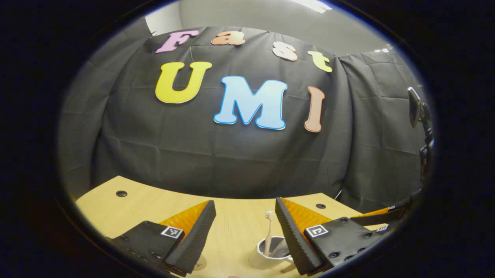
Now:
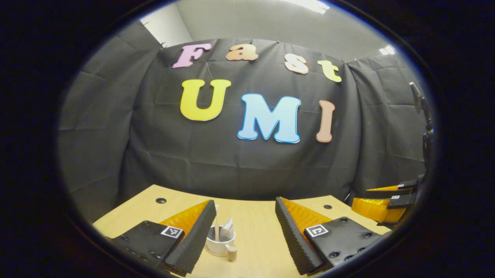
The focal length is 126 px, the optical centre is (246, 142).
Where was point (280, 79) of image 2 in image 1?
[266, 64]
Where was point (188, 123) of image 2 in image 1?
[162, 106]
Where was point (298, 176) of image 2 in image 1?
[284, 170]
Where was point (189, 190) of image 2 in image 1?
[159, 184]
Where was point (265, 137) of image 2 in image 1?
[245, 121]
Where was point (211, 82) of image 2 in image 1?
[191, 64]
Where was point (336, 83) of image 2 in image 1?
[326, 73]
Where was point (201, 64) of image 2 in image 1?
[184, 48]
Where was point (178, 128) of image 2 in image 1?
[151, 112]
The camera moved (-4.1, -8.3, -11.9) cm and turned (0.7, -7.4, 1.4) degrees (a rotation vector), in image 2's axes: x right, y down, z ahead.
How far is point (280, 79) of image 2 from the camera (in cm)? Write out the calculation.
Match in image 1: (266, 64)
Lens distortion: too large to triangulate
Depth by eye ≈ 82.3 cm
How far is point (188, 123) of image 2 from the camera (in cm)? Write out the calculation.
Match in image 1: (162, 106)
Lens distortion: too large to triangulate
Depth by eye ≈ 81.5 cm
